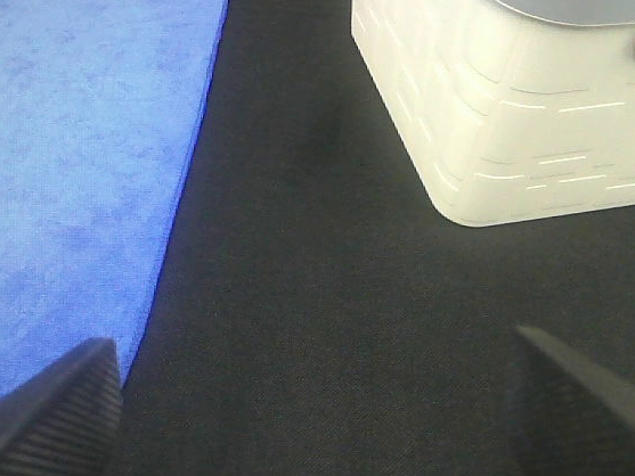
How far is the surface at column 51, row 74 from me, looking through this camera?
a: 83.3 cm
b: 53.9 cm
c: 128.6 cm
b: 53.9 cm
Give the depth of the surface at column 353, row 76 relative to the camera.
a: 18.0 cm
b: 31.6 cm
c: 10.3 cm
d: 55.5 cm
d: 55.5 cm
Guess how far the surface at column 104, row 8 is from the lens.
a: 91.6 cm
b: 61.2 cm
b: 61.2 cm
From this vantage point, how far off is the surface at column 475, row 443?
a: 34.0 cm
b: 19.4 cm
a: 34.0 cm
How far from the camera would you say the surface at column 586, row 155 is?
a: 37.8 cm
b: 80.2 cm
a: 37.8 cm
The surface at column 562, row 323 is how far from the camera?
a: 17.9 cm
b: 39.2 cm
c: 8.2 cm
b: 39.2 cm
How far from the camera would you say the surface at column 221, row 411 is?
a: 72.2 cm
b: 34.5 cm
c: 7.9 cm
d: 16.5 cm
b: 34.5 cm
